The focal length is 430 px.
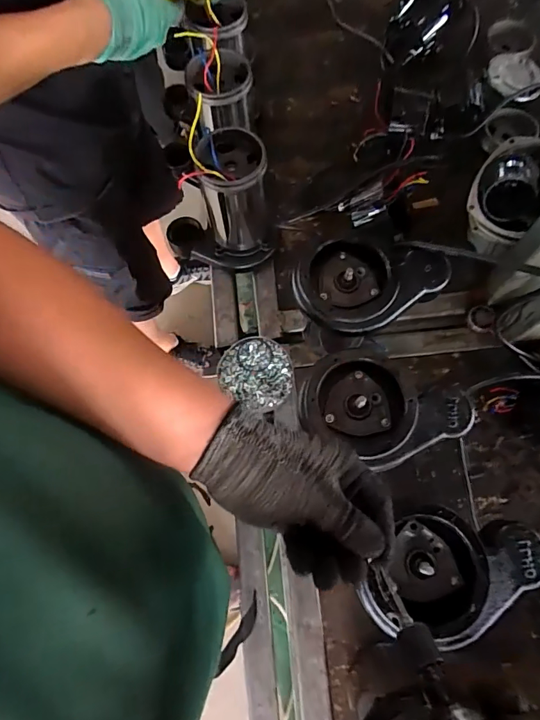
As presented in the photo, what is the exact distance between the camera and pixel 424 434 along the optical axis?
1.395ft

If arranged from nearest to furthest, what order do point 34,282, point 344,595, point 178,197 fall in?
point 34,282 → point 344,595 → point 178,197

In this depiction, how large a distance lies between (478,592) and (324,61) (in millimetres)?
854

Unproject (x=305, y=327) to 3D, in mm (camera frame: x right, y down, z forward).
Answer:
(53, -49, 648)

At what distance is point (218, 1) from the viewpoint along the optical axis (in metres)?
0.614

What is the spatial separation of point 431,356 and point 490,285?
0.424ft

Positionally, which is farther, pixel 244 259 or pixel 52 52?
pixel 244 259

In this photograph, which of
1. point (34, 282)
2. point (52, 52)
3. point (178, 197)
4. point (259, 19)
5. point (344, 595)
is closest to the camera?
point (34, 282)

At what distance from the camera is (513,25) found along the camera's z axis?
2.606ft

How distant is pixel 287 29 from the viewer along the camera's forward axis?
2.702 feet

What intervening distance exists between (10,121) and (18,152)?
4.6 cm

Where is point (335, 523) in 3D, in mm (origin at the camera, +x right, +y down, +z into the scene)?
(45, 111, 299)

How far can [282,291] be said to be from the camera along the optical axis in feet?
2.191

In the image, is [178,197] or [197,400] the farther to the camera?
[178,197]

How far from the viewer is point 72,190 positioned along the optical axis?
2.227ft

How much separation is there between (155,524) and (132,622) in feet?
0.206

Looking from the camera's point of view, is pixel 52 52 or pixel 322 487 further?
pixel 52 52

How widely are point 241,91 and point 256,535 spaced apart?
0.587 m

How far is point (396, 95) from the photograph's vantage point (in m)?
0.646

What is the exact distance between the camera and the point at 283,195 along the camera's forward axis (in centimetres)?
71.9

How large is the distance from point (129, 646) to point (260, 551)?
0.350 meters

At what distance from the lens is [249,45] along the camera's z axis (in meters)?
0.798

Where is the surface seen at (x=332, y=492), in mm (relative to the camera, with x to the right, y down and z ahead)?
(43, 92, 305)
